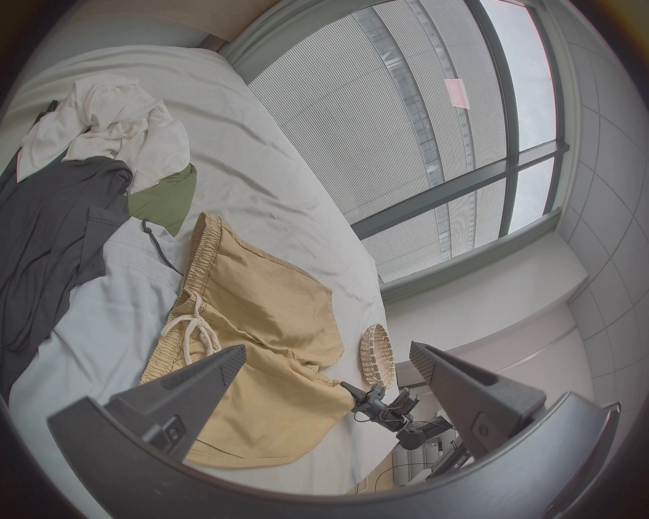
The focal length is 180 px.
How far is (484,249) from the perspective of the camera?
150.7 centimetres

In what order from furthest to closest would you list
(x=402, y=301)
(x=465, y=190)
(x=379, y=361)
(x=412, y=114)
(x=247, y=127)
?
(x=402, y=301), (x=465, y=190), (x=412, y=114), (x=379, y=361), (x=247, y=127)

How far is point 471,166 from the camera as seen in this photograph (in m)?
1.09

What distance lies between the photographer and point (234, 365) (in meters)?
0.08

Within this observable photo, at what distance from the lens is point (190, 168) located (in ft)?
0.83

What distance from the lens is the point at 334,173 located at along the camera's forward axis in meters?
1.21

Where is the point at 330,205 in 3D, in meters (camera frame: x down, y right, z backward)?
(-0.336, 0.035, -1.067)

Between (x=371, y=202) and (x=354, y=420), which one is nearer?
(x=354, y=420)

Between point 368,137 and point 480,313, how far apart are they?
2.04 metres

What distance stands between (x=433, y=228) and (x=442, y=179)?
1.514 ft

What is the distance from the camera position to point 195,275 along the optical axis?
21.0cm

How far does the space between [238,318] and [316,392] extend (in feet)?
0.75

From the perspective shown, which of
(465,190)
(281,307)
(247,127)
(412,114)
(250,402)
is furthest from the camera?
(465,190)

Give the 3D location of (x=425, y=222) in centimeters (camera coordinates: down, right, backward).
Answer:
(-33.9, 91.8, -144.5)

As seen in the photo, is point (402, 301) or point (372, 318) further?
point (402, 301)

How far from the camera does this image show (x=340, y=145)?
1059 millimetres

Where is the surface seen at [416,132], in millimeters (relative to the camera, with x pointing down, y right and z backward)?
(-888, 642, -973)

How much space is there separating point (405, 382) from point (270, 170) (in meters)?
2.73

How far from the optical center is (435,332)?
1645 mm

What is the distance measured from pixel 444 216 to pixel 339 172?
3.395ft

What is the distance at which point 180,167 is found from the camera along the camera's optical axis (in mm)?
225

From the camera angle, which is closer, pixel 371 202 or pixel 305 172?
pixel 305 172

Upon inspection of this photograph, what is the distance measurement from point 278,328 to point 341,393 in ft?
0.80
